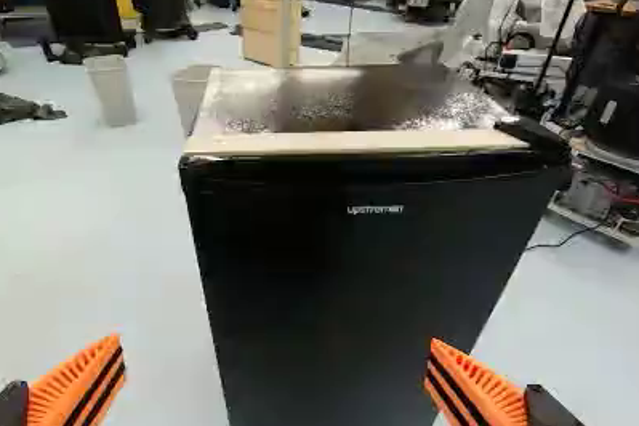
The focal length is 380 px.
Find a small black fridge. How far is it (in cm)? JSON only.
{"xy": [349, 295], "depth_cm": 57.9}
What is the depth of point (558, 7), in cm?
212.2
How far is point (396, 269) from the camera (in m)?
0.55
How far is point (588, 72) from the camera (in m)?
2.36
